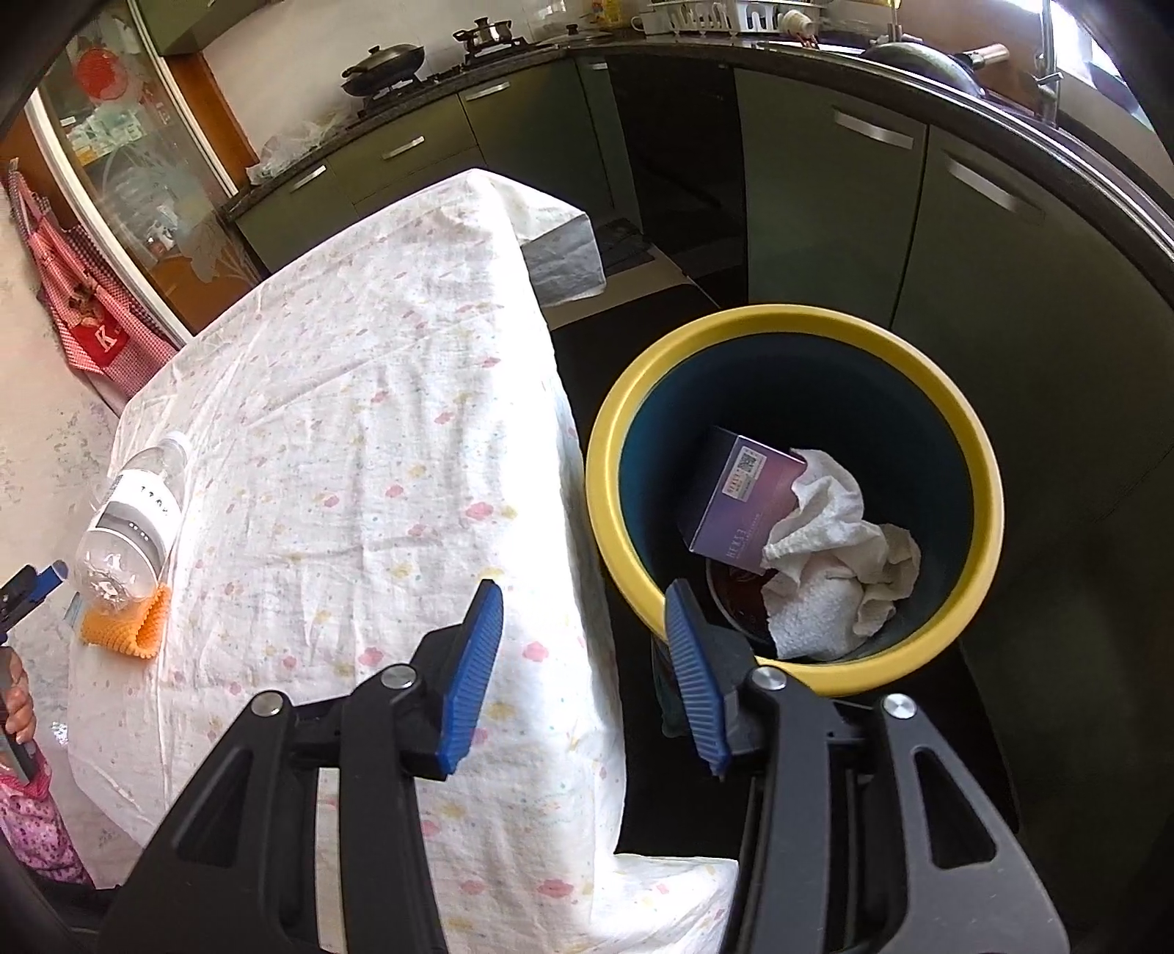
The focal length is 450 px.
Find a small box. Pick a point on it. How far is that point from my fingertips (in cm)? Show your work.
Where the fingertips would meet: at (586, 606), depth ≈ 12.9 cm
Small box: at (739, 494), depth ≈ 25.7 cm
Ahead = object depth − fingertip depth = 25.7 − 12.9 = 12.8 cm
Right of the fingertips ≈ 9.2 cm
Down from the fingertips ≈ -2.9 cm
Total distance = √(ahead² + right² + down²) = √(12.8² + 9.2² + (-2.9)²) = 16.0 cm
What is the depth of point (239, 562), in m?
0.200
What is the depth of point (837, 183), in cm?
46.3
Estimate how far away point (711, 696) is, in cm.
7.5
